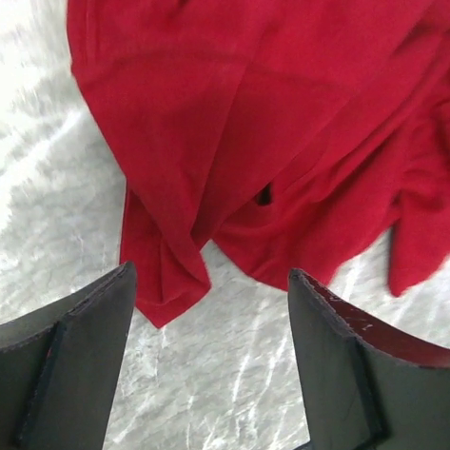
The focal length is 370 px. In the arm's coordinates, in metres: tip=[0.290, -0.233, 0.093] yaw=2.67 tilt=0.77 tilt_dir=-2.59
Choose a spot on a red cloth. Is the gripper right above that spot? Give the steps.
Red cloth: at (281, 130)
Where the gripper would land: (164, 237)
Offset right in the image ~ 0.064 m
Offset up in the image ~ 0.057 m
Image right, in the arm's axes = (cos(yaw), sin(yaw)) = (cos(2.67), sin(2.67)) = (-0.891, 0.454)
Image up, in the arm's axes = (-sin(yaw), cos(yaw)) = (-0.454, -0.891)
Move = offset right * image right + offset up * image up = 0.064 * (-0.891, 0.454) + 0.057 * (-0.454, -0.891) = (-0.083, -0.022) m
Goal = tip + move = (0.290, -0.233) + (-0.083, -0.022) = (0.207, -0.255) m
Distance to move = sqrt((-0.083)**2 + (-0.022)**2) = 0.086 m
Lined up (within 0.02 m)? 0.086 >= 0.02, so no
